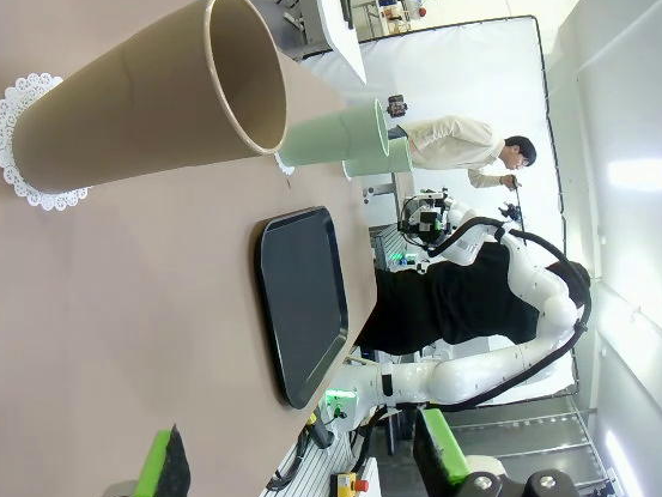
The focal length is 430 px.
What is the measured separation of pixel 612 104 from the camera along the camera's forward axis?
2851 mm

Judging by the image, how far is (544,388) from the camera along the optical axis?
3393 millimetres

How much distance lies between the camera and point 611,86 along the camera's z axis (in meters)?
2.816

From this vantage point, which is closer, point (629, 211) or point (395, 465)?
point (629, 211)

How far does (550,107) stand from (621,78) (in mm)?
976

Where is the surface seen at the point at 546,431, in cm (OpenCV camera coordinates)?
(219.4, 179.6, 372.7)

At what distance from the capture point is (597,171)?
132.00 inches

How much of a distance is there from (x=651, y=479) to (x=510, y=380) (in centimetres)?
249.3

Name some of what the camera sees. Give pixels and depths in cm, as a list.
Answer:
- tan cup (157, 102): 17.3 cm

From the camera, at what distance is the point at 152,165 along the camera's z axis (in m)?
0.212

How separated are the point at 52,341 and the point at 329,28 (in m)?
1.251

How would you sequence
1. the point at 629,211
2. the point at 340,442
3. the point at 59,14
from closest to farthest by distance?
the point at 59,14
the point at 340,442
the point at 629,211

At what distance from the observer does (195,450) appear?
1.164 ft

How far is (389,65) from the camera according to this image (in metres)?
3.451

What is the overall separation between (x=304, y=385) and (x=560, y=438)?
403.8 centimetres

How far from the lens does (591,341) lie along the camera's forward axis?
11.884 feet

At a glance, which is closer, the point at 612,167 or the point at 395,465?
the point at 612,167

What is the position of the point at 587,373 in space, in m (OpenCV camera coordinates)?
(2.552, 1.185, 3.660)
